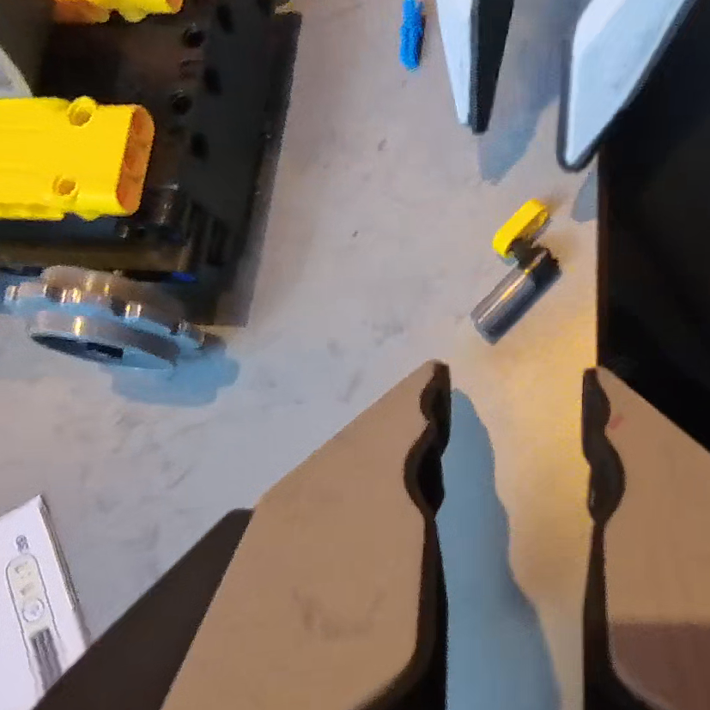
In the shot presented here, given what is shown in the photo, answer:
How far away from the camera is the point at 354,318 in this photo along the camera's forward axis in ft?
0.591

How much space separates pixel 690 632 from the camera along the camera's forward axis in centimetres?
6.6

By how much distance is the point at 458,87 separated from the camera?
0.158 meters

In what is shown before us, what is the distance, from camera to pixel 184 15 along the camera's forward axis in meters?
0.182

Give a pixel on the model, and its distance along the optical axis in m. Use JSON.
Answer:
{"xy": [52, 113], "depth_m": 0.177}

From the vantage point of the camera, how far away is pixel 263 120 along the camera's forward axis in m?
0.197

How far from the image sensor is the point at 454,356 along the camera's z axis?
167 mm

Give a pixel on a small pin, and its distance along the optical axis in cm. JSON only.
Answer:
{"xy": [516, 274], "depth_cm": 16.0}

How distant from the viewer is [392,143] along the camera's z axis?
19.0 centimetres

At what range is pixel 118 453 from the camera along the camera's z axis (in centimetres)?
19.7
